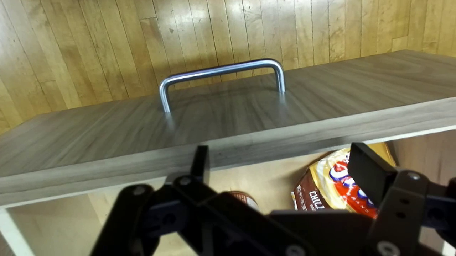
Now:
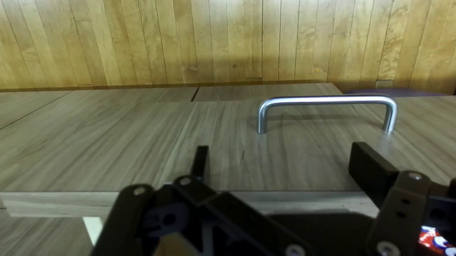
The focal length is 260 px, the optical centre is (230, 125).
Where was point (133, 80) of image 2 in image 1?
hidden
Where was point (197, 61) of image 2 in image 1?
hidden
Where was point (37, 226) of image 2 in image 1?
out of view
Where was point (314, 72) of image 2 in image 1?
hidden
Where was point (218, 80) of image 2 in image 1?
hidden
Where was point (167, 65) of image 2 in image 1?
hidden
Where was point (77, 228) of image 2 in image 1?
out of view
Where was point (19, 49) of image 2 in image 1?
out of view
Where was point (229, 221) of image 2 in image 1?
on the gripper
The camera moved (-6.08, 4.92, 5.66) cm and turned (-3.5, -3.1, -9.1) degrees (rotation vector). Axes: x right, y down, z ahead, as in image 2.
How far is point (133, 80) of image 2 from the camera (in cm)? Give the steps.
In image 1: hidden, so can't triangulate
Depth by eye ≈ 96.8 cm
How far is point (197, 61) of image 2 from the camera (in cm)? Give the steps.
In image 1: hidden, so can't triangulate
Depth by eye ≈ 92.8 cm
